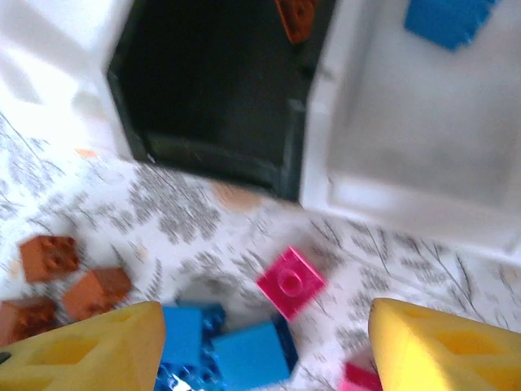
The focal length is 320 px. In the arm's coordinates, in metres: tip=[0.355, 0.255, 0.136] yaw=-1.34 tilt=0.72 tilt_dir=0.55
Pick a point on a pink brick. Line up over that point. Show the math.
Pink brick: pixel (291, 281)
Spot straight below the gripper: (310, 294)
Offset right in the picture ≈ -0.012 m
Offset up in the picture ≈ 0.007 m
Picture right, in the arm's axes = (cos(yaw), sin(yaw)) = (cos(-1.34), sin(-1.34)) = (0.229, -0.973)
Picture up, in the arm's axes = (-sin(yaw), cos(yaw)) = (0.973, 0.229)
Move = offset right × picture right + offset up × picture up = -0.012 × (0.229, -0.973) + 0.007 × (0.973, 0.229) = (0.004, 0.013) m
Target = tip + move = (0.355, 0.255) + (0.004, 0.013) = (0.359, 0.268) m
Distance to move = √(0.004² + 0.013²) = 0.014 m
Lined up already (within 0.02 m)? 0.014 < 0.02, so yes
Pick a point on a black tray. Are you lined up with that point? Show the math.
Black tray: pixel (220, 81)
Spot straight below the gripper: (310, 294)
Offset right in the picture ≈ -0.063 m
Offset up in the picture ≈ 0.157 m
Picture right, in the arm's axes = (cos(yaw), sin(yaw)) = (cos(-1.34), sin(-1.34)) = (0.229, -0.973)
Picture up, in the arm's axes = (-sin(yaw), cos(yaw)) = (0.973, 0.229)
Move = offset right × picture right + offset up × picture up = -0.063 × (0.229, -0.973) + 0.157 × (0.973, 0.229) = (0.138, 0.097) m
Target = tip + move = (0.355, 0.255) + (0.138, 0.097) = (0.493, 0.352) m
Distance to move = √(0.138² + 0.097²) = 0.169 m
Lined up (within 0.02 m)? 0.169 ≥ 0.02, so no
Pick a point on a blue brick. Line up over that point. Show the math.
Blue brick: pixel (446, 16)
Spot straight below the gripper: (310, 294)
Offset right in the picture ≈ 0.090 m
Offset up in the picture ≈ 0.157 m
Picture right, in the arm's axes = (cos(yaw), sin(yaw)) = (cos(-1.34), sin(-1.34)) = (0.229, -0.973)
Picture up, in the arm's axes = (-sin(yaw), cos(yaw)) = (0.973, 0.229)
Move = offset right × picture right + offset up × picture up = 0.090 × (0.229, -0.973) + 0.157 × (0.973, 0.229) = (0.173, -0.052) m
Target = tip + move = (0.355, 0.255) + (0.173, -0.052) = (0.528, 0.203) m
Distance to move = √(0.173² + (-0.052)²) = 0.181 m
Lined up already (within 0.02 m)? 0.181 ≥ 0.02, so no
